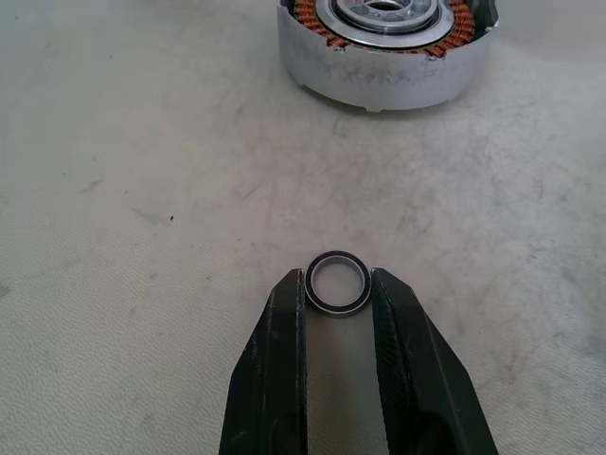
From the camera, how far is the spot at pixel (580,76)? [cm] 17.1 centimeters.
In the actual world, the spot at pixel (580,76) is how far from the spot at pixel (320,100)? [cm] 12.3 centimeters.
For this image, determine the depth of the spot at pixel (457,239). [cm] 12.0 centimeters.
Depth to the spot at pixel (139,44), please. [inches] 7.0 inches.
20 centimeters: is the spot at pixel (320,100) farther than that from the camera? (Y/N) N.
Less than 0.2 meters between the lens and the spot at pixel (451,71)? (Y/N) Y.
